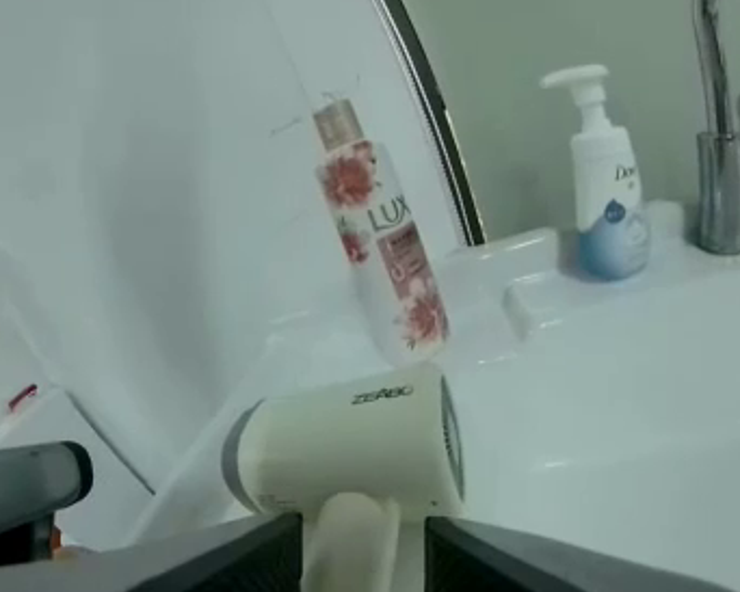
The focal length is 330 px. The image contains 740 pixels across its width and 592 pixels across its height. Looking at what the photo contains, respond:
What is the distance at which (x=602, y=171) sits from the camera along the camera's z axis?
0.214 m

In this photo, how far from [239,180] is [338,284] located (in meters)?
0.173

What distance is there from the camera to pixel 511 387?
0.228m

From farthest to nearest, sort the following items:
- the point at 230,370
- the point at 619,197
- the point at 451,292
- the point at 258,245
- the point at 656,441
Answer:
the point at 230,370 > the point at 258,245 > the point at 451,292 > the point at 619,197 > the point at 656,441

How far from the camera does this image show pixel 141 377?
0.609m

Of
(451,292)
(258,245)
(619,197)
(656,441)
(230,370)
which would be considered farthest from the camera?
(230,370)

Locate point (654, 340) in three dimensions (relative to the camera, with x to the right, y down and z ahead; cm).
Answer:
(21.9, 2.4, 20.4)

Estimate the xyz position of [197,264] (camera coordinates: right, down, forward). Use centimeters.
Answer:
(-24.4, -5.1, 44.2)

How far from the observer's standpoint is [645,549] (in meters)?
0.119

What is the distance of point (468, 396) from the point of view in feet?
0.769

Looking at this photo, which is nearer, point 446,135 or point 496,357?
point 496,357

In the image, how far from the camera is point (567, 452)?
18.7 centimetres

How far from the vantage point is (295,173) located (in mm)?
357

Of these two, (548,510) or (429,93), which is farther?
(429,93)

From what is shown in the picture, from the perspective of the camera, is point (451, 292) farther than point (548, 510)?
Yes

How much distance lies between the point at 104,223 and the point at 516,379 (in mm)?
623

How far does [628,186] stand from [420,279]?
0.581 ft

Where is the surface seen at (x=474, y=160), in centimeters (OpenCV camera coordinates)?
(13.9, -18.6, 43.0)

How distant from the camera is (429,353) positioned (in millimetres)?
273

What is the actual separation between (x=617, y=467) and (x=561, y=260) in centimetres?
19.1

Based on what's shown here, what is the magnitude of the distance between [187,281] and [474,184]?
436 millimetres

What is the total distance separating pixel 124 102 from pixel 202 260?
9.90 inches

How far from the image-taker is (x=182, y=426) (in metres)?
0.650
